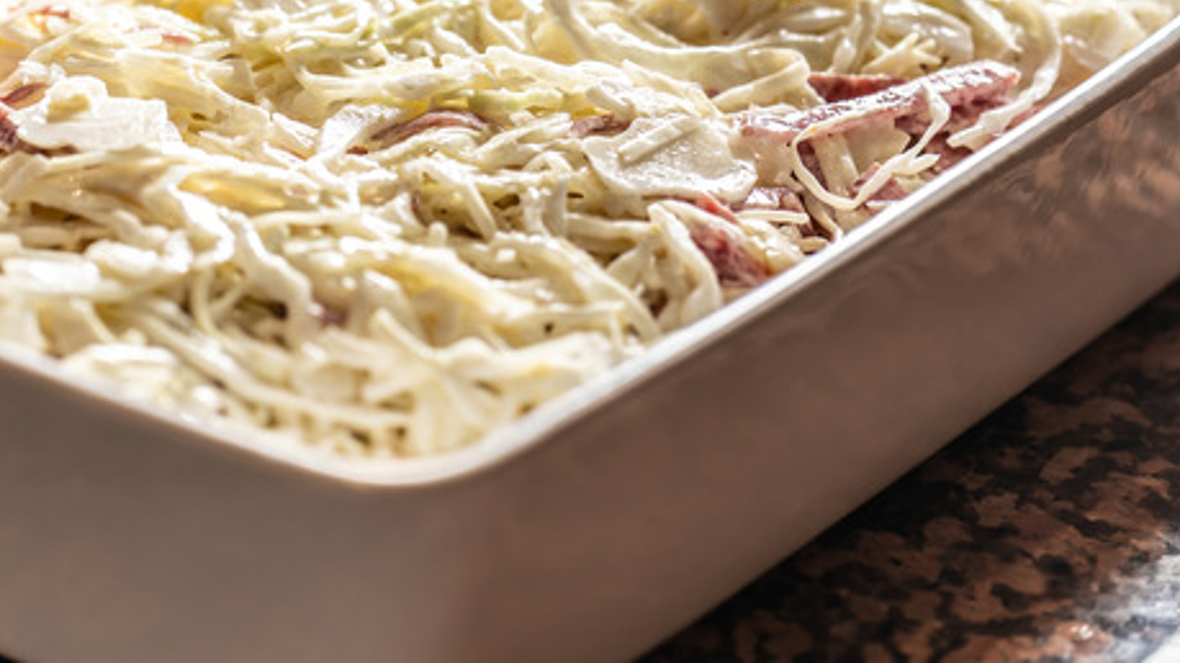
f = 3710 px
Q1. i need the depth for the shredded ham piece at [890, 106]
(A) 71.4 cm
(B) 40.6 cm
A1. A

